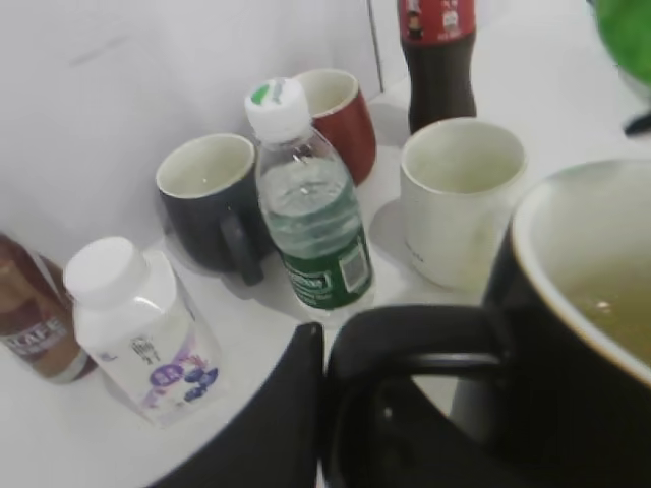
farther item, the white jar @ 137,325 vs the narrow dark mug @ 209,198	narrow dark mug
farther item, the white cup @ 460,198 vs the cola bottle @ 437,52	cola bottle
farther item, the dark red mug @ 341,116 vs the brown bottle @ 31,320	dark red mug
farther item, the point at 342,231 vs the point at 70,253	point at 70,253
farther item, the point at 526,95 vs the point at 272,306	point at 526,95
